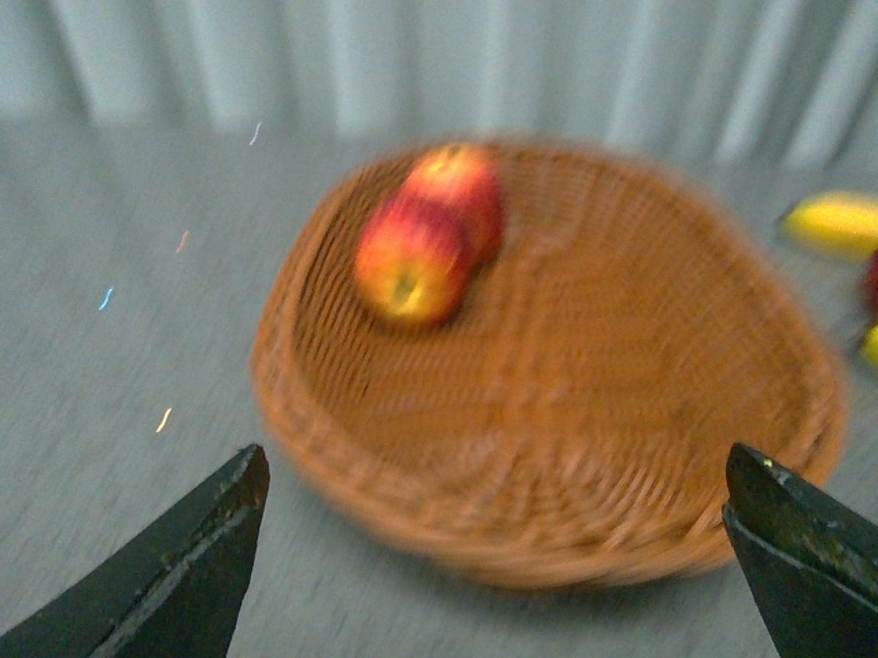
Question: If the banana near x=837, y=222 were slid left in the camera's view with the gripper held still, would the two get closer?
Answer: yes

Question: Do you agree or disagree: the gripper isn't to the left of the banana near x=837, y=222 in the wrist camera image.
Answer: disagree

